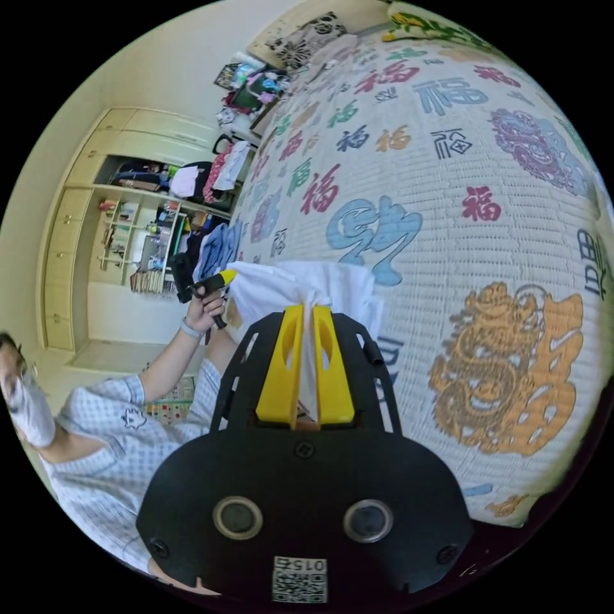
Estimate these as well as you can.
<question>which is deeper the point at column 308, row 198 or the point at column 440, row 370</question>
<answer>the point at column 308, row 198</answer>
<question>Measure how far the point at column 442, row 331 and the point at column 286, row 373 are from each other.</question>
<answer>0.154 m</answer>
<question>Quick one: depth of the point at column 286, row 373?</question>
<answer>0.074 m</answer>
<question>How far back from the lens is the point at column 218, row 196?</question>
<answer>1.184 m</answer>
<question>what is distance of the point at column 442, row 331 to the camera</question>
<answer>0.143 m</answer>
